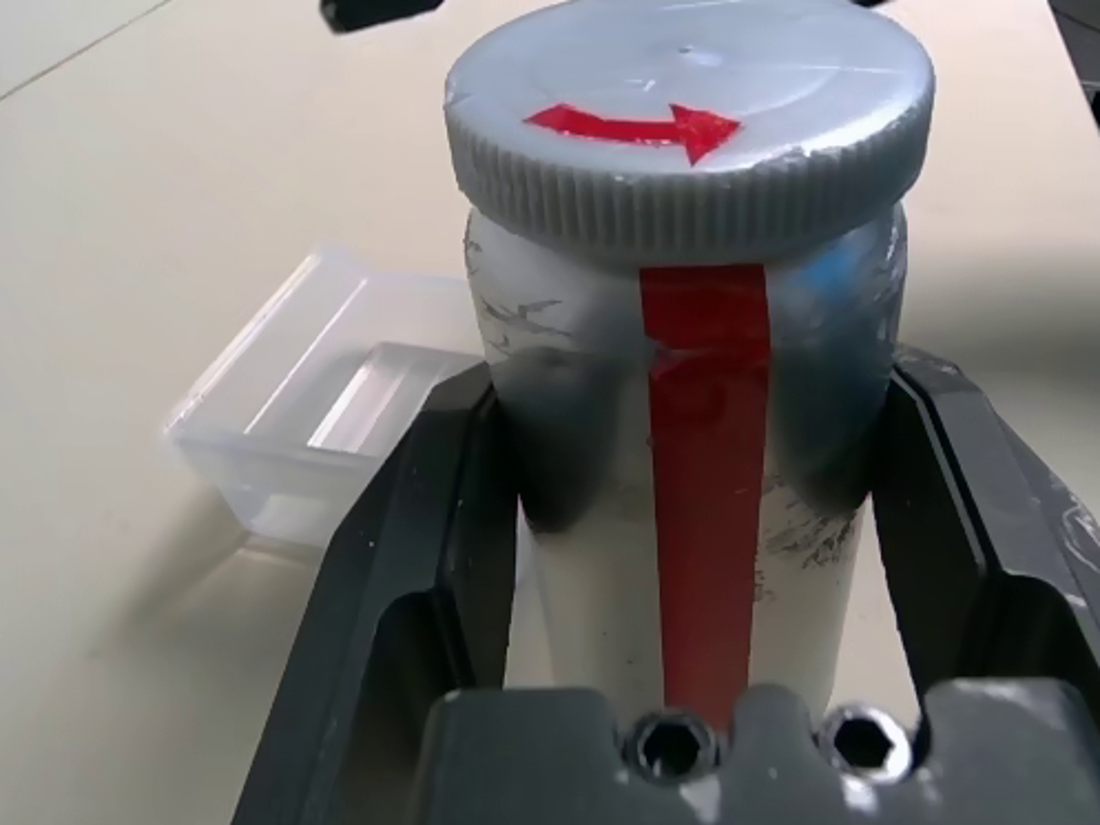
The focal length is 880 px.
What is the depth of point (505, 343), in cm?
9.5
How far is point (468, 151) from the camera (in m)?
0.085
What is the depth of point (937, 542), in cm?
9.0
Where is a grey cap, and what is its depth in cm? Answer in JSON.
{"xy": [700, 120], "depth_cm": 8.1}
